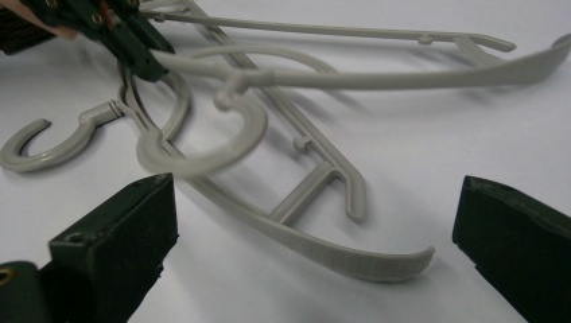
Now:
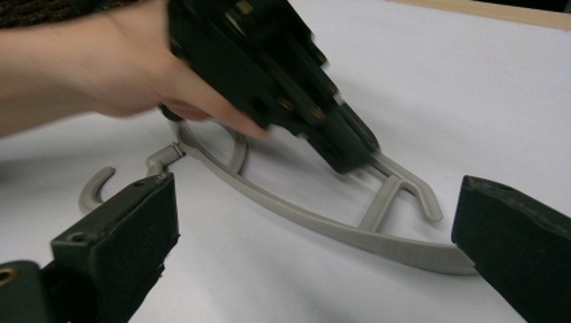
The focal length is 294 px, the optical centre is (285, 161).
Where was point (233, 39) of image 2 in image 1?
moved
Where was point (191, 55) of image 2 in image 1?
moved
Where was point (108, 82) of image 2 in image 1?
moved
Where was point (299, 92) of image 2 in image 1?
moved
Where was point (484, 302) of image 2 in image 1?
hidden
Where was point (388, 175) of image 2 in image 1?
moved
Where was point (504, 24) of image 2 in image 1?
out of view
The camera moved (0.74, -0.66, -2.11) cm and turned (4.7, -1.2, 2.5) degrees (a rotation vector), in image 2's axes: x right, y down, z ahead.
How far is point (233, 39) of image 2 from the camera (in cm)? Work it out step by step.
Same point in image 1: it moved, so can't triangulate
Estimated depth ≈ 13.8 cm
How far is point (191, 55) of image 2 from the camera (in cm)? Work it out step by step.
Same point in image 1: it moved, so can't triangulate
Estimated depth ≈ 14.5 cm
